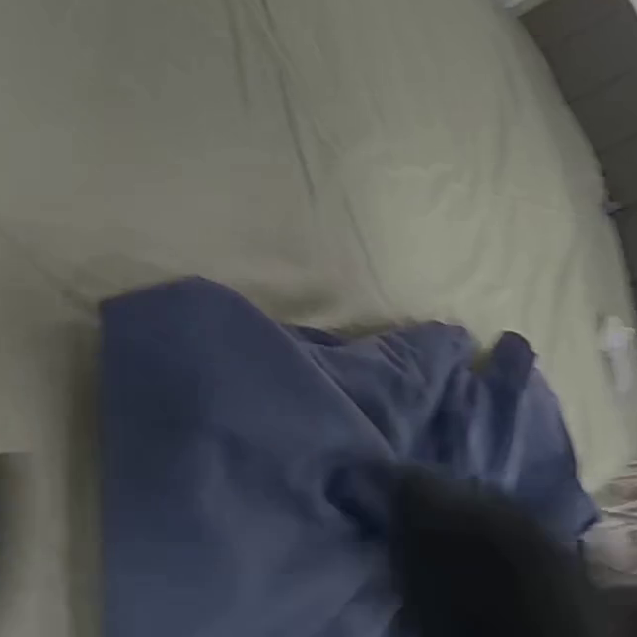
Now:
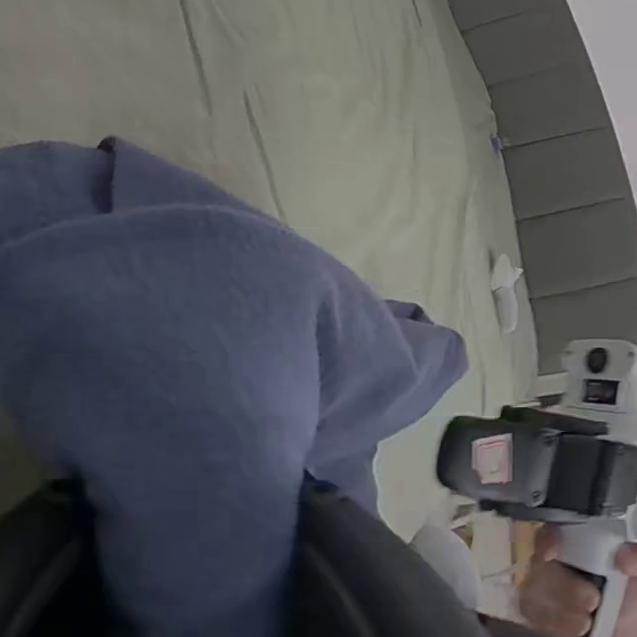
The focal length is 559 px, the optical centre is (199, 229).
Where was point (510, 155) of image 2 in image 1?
[620, 218]
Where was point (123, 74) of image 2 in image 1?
[249, 184]
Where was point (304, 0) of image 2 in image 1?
[393, 103]
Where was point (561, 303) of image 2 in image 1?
out of view
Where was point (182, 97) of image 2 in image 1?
[292, 197]
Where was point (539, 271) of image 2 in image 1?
out of view
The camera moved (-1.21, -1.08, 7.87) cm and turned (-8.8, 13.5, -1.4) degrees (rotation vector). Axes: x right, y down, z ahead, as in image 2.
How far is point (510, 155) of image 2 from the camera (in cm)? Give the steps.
Match in image 1: (620, 218)
Lens distortion: too large to triangulate
Depth ≈ 107.4 cm
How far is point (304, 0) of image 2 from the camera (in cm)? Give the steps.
Match in image 1: (393, 103)
Lens distortion: too large to triangulate
Depth ≈ 34.9 cm
